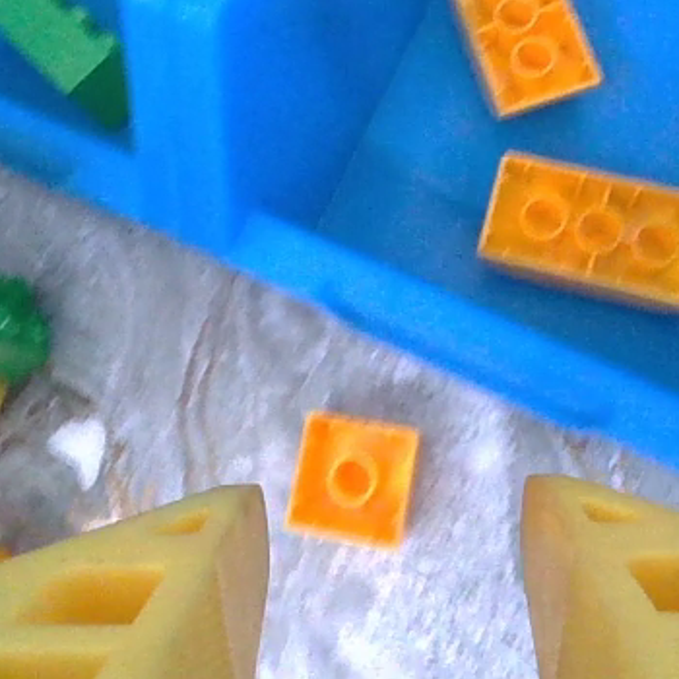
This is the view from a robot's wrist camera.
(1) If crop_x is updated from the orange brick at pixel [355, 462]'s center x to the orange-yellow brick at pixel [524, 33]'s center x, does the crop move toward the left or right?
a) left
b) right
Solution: b
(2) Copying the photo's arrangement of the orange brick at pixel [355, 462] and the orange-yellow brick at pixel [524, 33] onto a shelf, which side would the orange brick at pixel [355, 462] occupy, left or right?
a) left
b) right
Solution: a
